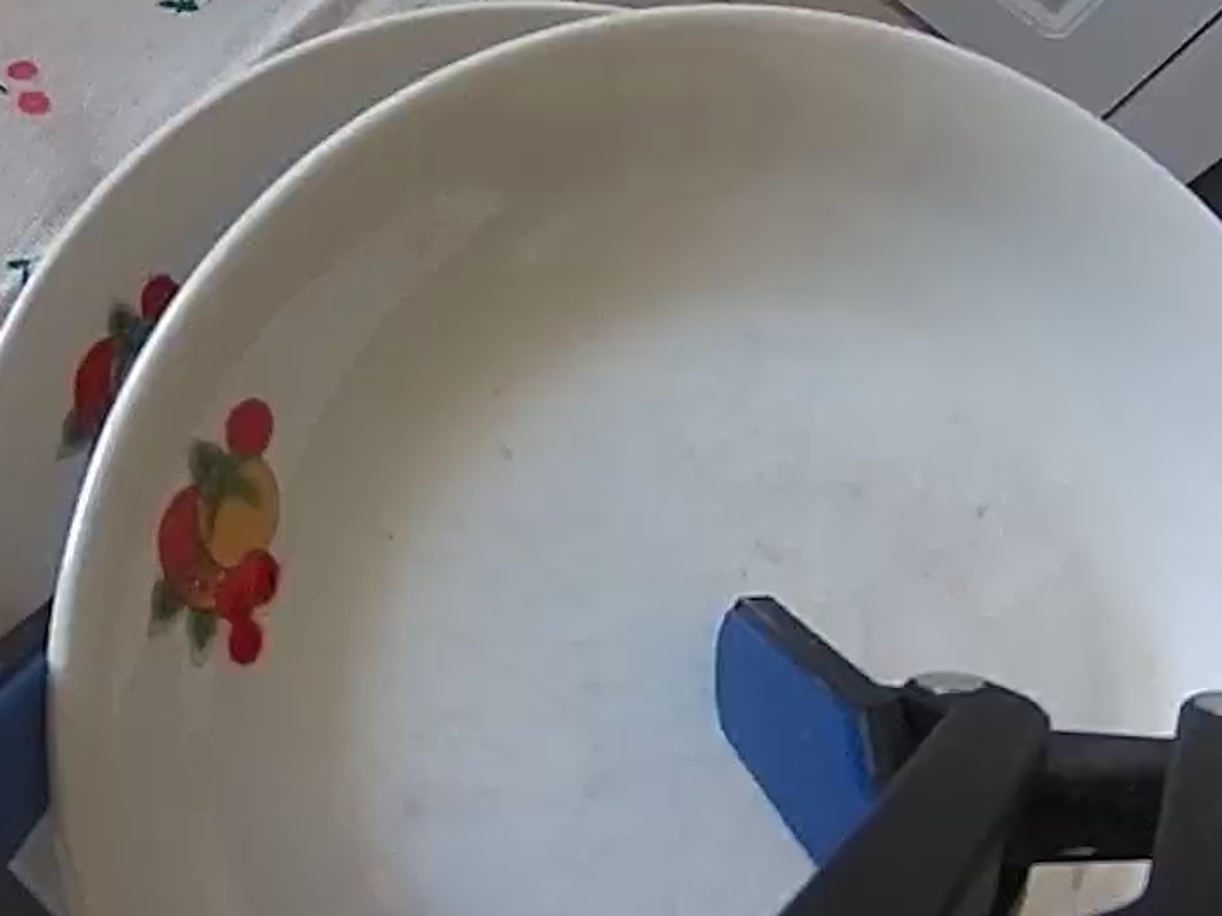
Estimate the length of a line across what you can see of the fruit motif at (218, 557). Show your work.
Actual size ≈ 2.8 cm
Opposite edges: (209, 651), (233, 406)
Apparent size = √((233 - 209)² + (651 - 406)²) = 246 px
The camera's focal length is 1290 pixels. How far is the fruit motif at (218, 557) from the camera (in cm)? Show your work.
Distance from the camera = focal length · actual size / apparent size = 1290 · 2.8 / 246 = 14.7 cm
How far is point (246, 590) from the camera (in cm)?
14.3
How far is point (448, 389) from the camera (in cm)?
15.7
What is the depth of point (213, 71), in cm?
22.4
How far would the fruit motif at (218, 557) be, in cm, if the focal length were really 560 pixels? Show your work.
Distance from the camera = focal length · actual size / apparent size = 560 · 2.8 / 246 = 6.4 cm
